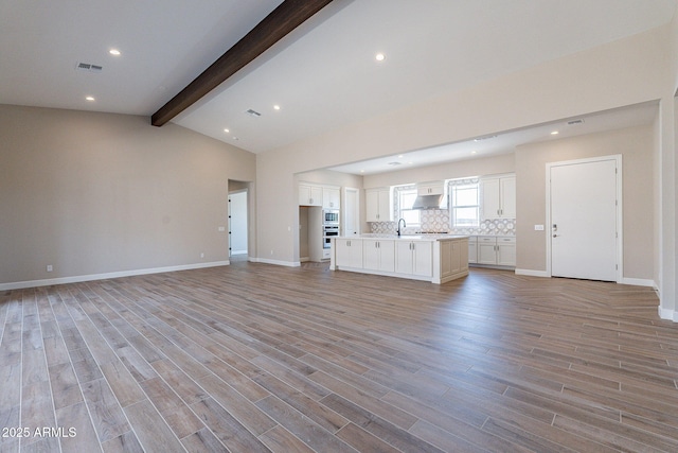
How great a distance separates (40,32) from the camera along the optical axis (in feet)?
12.3

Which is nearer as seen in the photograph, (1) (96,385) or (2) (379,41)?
(1) (96,385)

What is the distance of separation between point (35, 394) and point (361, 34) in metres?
4.73

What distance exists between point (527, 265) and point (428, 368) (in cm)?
537

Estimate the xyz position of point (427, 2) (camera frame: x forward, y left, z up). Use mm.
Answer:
(3379, -988, 2497)

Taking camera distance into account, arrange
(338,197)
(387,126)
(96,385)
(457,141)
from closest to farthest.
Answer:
(96,385) < (457,141) < (387,126) < (338,197)

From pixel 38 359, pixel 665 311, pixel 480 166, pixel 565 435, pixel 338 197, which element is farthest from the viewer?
pixel 338 197

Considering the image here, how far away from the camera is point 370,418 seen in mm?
1784

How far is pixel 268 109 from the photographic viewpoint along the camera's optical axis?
21.0ft

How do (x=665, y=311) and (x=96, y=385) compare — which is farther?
(x=665, y=311)

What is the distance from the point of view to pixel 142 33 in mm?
3951

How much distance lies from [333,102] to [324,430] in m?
5.41

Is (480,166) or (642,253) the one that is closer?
(642,253)

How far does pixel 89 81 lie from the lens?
514 centimetres

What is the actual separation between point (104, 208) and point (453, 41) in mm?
7541

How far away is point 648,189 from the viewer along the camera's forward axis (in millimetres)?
5207

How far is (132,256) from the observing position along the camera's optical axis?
280 inches

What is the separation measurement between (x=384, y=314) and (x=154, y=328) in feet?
8.84

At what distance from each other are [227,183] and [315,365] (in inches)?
291

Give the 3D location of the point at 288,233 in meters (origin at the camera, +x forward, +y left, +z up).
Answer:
(8.38, 1.39, -0.21)

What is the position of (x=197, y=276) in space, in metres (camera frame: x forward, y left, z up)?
(6.89, 3.22, -1.13)

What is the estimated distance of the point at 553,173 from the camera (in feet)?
20.3

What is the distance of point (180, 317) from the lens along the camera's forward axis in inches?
150
